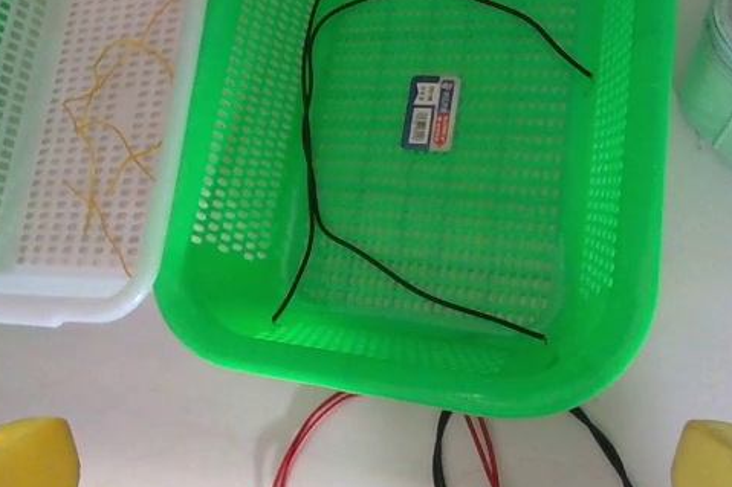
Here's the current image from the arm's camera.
Q: Distance the end effector must still advance to draw level with the green basket at (531, 226)?
A: Around 270 millimetres to go.
Q: Does the green basket at (531, 226) lie on the left-hand or right-hand side of the gripper?
A: The answer is right.
